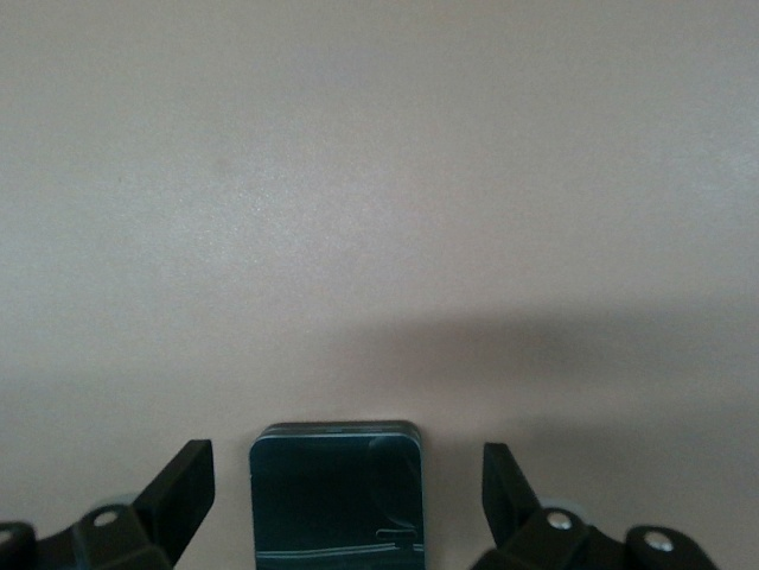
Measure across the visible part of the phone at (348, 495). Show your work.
Real size ≈ 7.1 cm
Endpoints: (251, 498), (422, 494)
Size in the image = √((422 − 251)² + (498 − 494)²) = 171 px
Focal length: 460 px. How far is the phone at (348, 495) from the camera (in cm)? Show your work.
Distance = focal length × real size / size in the image = 460 × 7.1 / 171 = 19.1 cm
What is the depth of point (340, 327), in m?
0.202
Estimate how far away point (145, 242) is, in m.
0.207
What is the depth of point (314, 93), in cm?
20.0
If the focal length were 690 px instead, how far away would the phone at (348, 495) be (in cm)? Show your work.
Distance = focal length × real size / size in the image = 690 × 7.1 / 171 = 28.6 cm
